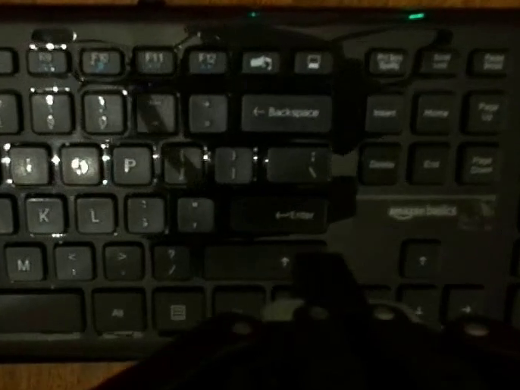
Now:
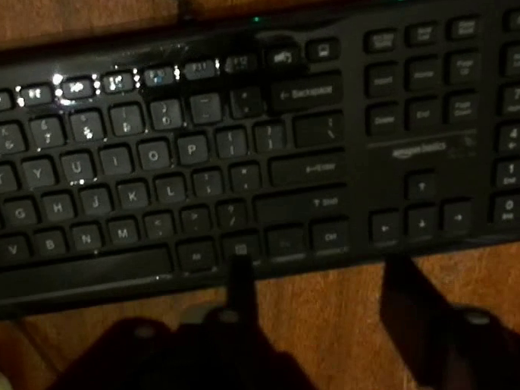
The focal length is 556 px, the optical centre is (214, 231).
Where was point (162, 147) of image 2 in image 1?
[92, 156]
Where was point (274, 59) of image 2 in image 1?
[251, 63]
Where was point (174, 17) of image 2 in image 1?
[137, 8]
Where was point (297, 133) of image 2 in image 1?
[269, 165]
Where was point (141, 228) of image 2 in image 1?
[49, 262]
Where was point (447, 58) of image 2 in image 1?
[467, 97]
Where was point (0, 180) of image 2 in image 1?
out of view
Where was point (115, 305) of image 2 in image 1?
[4, 368]
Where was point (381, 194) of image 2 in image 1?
[370, 264]
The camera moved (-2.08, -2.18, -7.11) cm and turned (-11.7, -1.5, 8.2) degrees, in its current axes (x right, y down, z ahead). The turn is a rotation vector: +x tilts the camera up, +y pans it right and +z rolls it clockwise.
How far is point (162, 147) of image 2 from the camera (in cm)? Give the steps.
Match in image 1: (92, 156)
Lens distortion: small
Corrected for the turn = (92, 156) rotated by (11.7, 1.5, -8.2) degrees = (84, 55)
Parallax in y = 55 - 147 = -92 px
Pixels from centre = 55 - 231 = -176 px
Depth = (focal length × move down - pixels from centre × move ahead) / parallax = (556 × (-2.18) - (-176) × (-7.11)) / (-92) = (-1212.08 - 1251.36) / (-92) = -2463.44 / (-92) = 26.8 cm
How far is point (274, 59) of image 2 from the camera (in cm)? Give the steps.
Match in image 1: (251, 63)
Lens distortion: small
Corrected for the turn = (251, 63) rotated by (11.7, 1.5, -8.2) degrees = (234, -76)
Parallax in y = -76 - 59 = -135 px
Pixels from centre = -76 - 231 = -307 px
Depth = (focal length × move down - pixels from centre × move ahead) / parallax = (556 × (-2.18) - (-307) × (-7.11)) / (-135) = (-1212.08 - 2182.77) / (-135) = -3394.85 / (-135) = 25.1 cm
